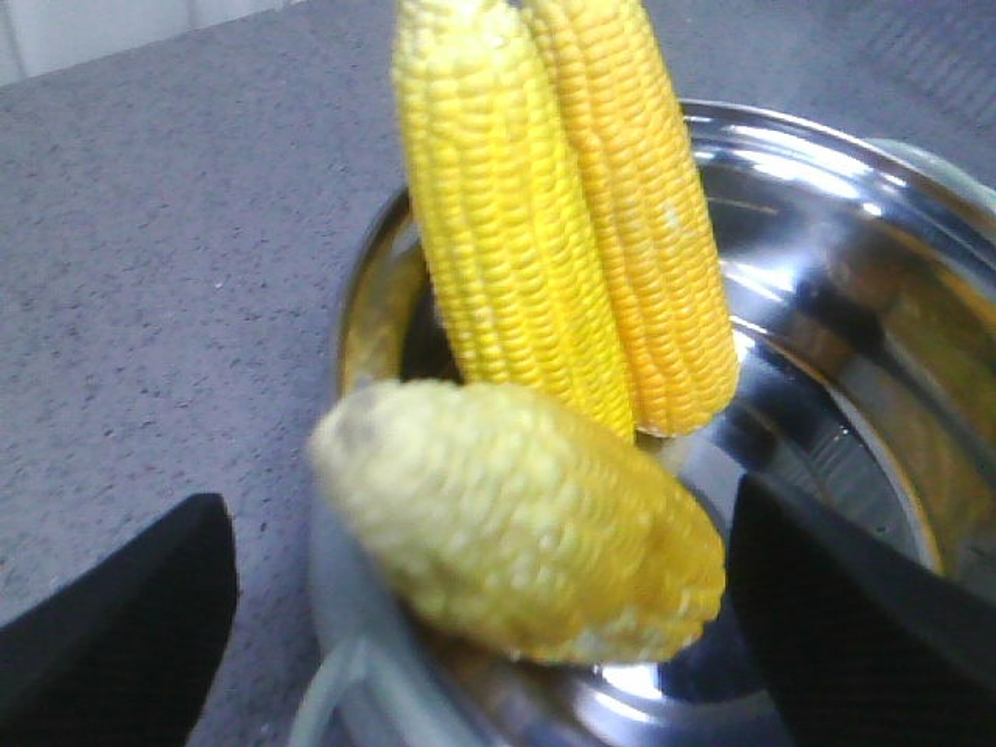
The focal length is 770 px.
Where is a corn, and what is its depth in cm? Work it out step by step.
Location: (509, 249)
Edges: (421, 243), (583, 203)
Span in pixels = √((583 - 421)² + (243 - 203)²) = 167 px
Real span ≈ 4.6 cm
Depth = focal length × real span / span in pixels = 770 × 4.6 / 167 = 21.2 cm
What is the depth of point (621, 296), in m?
0.25
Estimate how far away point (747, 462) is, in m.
0.33
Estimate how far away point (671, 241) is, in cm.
24.2
